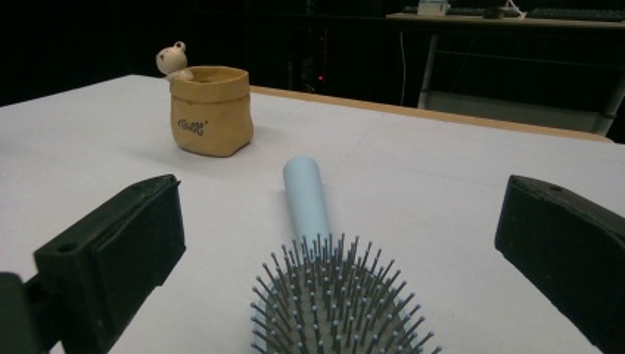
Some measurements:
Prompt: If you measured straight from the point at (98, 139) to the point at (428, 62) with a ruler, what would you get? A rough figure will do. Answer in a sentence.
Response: Taking depth into account, the point at (98, 139) and the point at (428, 62) are 1505 mm apart.

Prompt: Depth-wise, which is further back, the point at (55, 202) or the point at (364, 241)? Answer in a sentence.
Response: Comparing the point at (55, 202) with the point at (364, 241), the object at greater depth is the point at (55, 202).

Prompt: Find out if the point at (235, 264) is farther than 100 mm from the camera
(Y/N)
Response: Y

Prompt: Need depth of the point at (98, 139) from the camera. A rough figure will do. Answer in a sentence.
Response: The camera is separated from the point at (98, 139) by 367 mm.

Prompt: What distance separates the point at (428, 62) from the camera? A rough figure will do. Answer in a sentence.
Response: The distance from the camera to the point at (428, 62) is 1534 mm.

